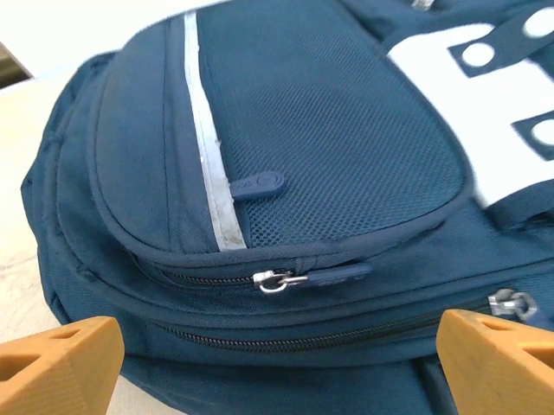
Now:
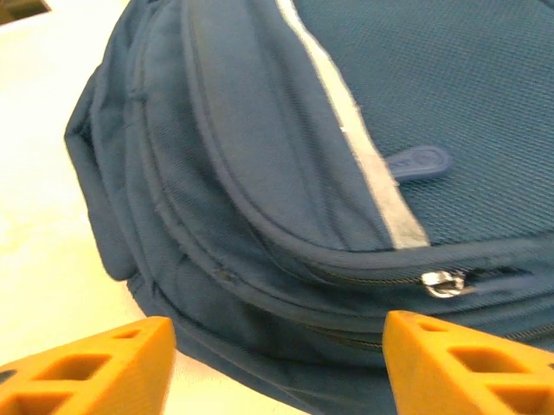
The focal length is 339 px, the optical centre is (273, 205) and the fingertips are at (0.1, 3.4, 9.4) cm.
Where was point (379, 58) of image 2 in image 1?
[257, 107]
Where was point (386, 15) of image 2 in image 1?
[271, 75]
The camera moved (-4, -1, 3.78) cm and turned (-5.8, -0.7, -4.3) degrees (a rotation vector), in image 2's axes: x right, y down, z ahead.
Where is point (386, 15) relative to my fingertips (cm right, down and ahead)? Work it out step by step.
Match in image 1: (271, 75)
Lens distortion: small
Without the rotation = (271, 75) rotated by (5.8, 0.7, 4.3) degrees = (287, 34)
Shift in x = 287 − 386 = -99 px
Pixels from centre = 287 − 273 = 14 px
Depth = (focal length × move right − pixels from centre × move ahead) ÷ shift = (339 × (-4) − 14 × 3.78) ÷ (-99) = (-1356 − 52.92) ÷ (-99) = -1408.92 ÷ (-99) = 14.2 cm
Right of the camera ≈ 4.8 cm
Down from the camera ≈ -8.1 cm
From the fingertips = (right, down, depth) − fingertips = (4.8, -8.1, 14.2) − (0.1, 3.4, 9.4) = (4.7, -11.5, 4.8) cm
Between the fingers? no
